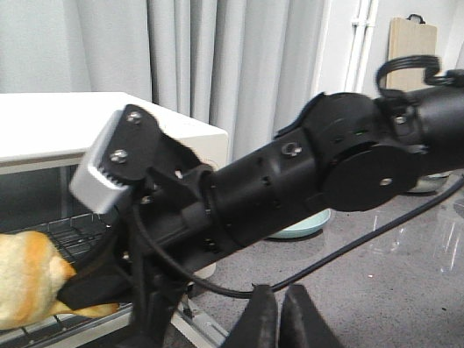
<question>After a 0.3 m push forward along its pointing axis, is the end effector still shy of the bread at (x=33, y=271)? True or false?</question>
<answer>False.</answer>
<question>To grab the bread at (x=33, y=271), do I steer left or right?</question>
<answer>Left.</answer>
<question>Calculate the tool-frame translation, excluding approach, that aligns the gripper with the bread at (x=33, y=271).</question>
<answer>Left by 0.164 m, then down by 0.080 m.</answer>
